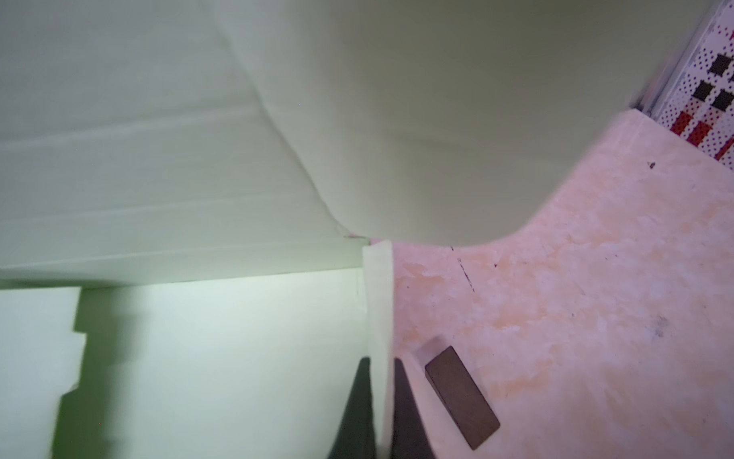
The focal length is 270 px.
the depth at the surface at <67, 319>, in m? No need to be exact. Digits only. 0.13
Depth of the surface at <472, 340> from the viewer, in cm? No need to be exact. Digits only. 26
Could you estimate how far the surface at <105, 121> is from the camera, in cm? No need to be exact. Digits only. 4
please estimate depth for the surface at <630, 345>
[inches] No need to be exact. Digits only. 9
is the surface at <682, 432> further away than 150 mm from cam Yep
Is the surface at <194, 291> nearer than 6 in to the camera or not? Yep
